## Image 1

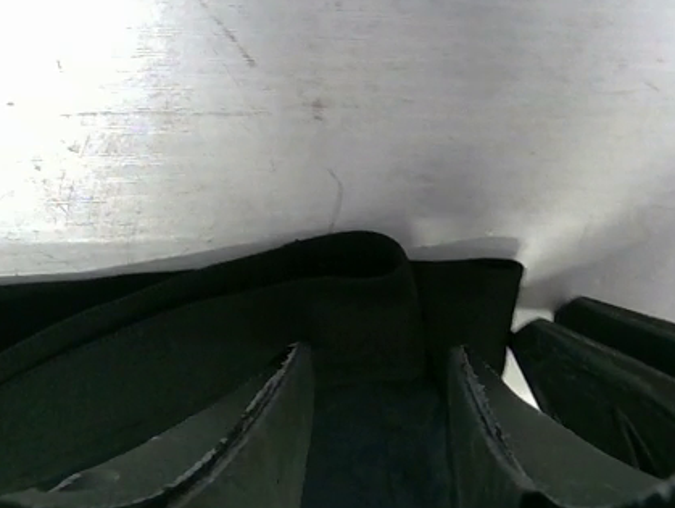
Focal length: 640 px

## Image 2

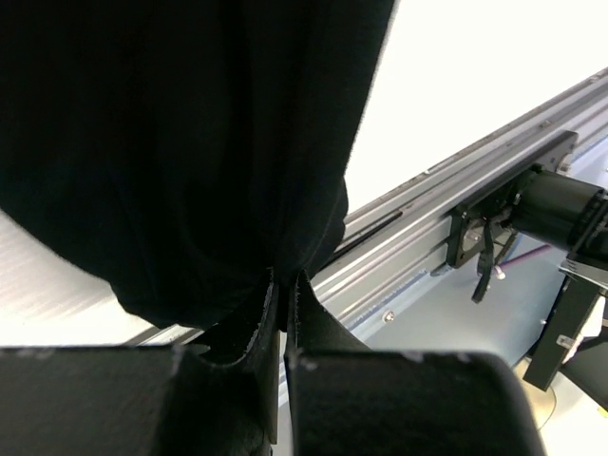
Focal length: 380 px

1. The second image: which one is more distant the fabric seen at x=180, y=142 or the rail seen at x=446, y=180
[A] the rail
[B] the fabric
A
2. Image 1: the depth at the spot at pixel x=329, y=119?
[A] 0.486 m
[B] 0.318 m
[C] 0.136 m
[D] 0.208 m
C
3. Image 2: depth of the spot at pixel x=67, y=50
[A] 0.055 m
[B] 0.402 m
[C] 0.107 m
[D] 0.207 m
C
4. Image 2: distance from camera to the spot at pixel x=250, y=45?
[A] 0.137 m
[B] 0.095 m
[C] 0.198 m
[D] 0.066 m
A
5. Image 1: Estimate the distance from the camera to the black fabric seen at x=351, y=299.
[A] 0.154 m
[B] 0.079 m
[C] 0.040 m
A
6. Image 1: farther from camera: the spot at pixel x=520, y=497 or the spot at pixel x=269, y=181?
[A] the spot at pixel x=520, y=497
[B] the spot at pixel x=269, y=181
B
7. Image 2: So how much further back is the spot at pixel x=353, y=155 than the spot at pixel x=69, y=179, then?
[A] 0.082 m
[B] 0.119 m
A
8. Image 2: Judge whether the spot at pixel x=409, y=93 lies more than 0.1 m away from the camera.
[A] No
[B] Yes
B
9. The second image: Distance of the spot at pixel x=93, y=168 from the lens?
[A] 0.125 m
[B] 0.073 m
A
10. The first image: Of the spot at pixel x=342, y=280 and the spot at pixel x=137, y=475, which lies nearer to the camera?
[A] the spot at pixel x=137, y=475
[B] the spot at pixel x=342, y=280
A
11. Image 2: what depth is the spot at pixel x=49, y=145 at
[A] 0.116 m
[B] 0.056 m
A
